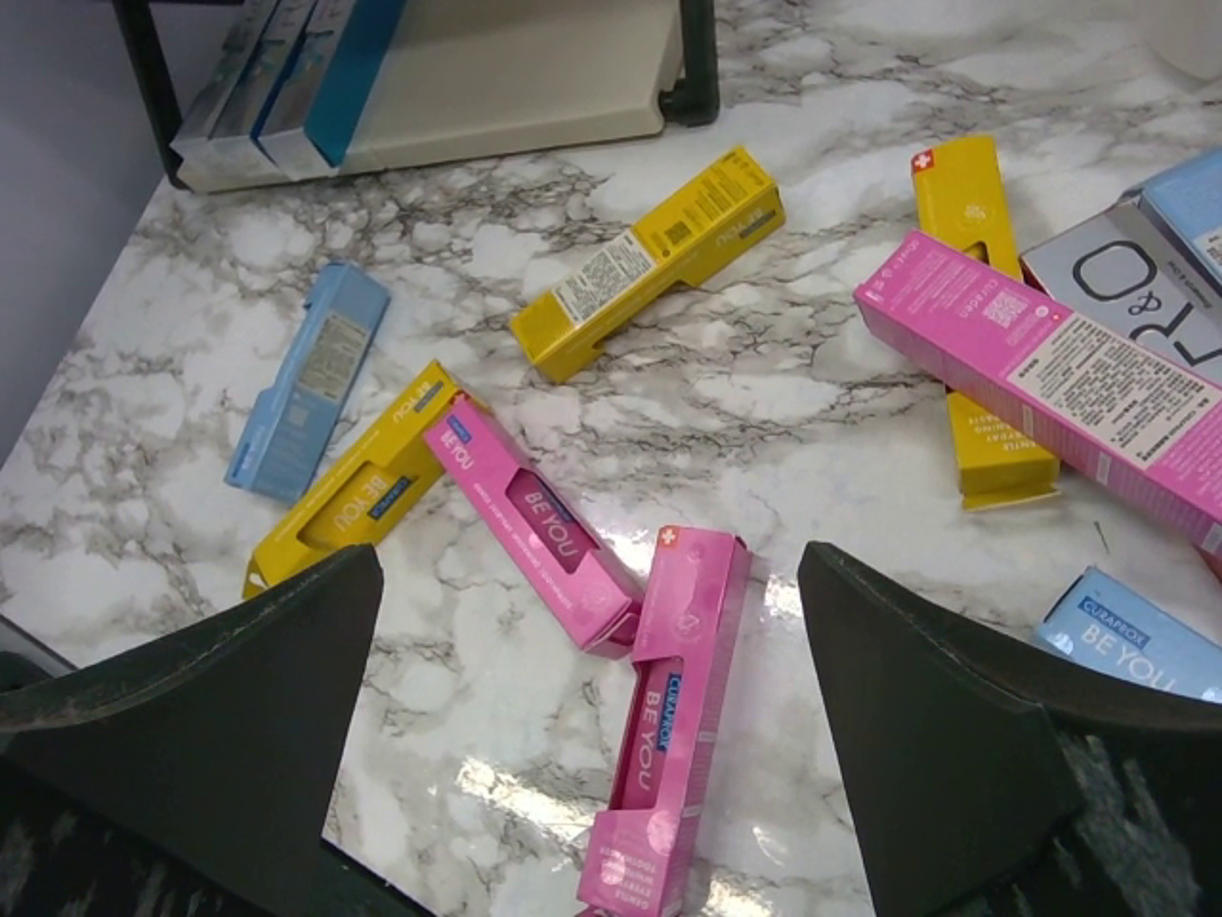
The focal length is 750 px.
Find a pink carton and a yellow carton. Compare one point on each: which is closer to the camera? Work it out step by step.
Pink carton: at (1131, 419), depth ≈ 24.5 cm
Yellow carton: at (728, 209), depth ≈ 38.6 cm
Depths: 24.5 < 38.6
Closer to the camera: pink carton
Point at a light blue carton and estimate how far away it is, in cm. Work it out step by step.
Position in the image: (294, 415)
Edges: (260, 493), (357, 270)
Span in the image = √((357 − 260)² + (493 − 270)²) = 243 px
Actual span ≈ 15.6 cm
Depth = focal length × actual span / span in the image = 750 × 15.6 / 243 = 48.1 cm
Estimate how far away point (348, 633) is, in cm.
13.2
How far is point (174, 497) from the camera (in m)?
0.55
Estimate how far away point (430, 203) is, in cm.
54.2
